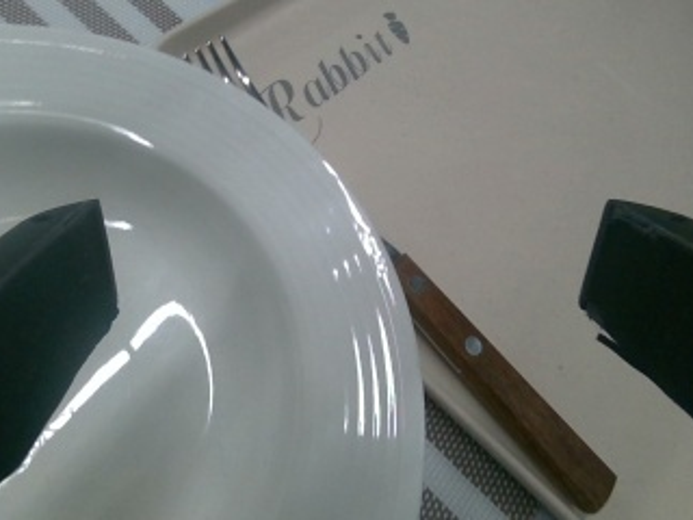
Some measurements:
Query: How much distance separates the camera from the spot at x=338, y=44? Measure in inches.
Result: About 8.4 inches
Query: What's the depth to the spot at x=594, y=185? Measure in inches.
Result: About 8.3 inches
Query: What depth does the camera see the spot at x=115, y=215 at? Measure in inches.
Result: About 5.8 inches
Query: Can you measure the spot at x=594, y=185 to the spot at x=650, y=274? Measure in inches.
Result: About 6.0 inches
